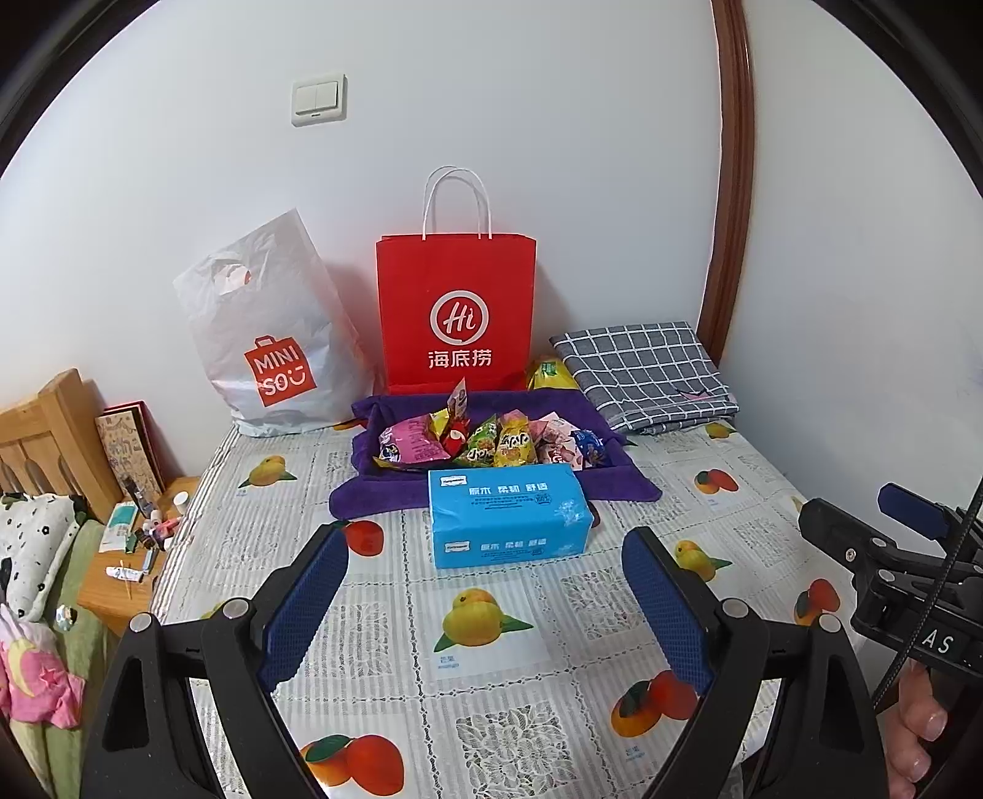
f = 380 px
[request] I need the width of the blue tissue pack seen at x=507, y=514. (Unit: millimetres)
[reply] Somewhere near 98 mm.
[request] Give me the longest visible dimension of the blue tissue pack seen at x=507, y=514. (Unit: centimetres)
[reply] Somewhere around 14.8 cm.
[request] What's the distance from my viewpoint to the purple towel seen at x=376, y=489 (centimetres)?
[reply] 39.7 cm from the camera.
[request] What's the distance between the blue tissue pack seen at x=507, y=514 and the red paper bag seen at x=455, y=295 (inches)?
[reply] Around 12.6 in, point to point.
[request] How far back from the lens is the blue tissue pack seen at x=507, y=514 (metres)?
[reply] It's about 0.339 m away.
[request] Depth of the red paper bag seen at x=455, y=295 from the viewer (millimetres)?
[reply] It's roughly 507 mm from the lens.
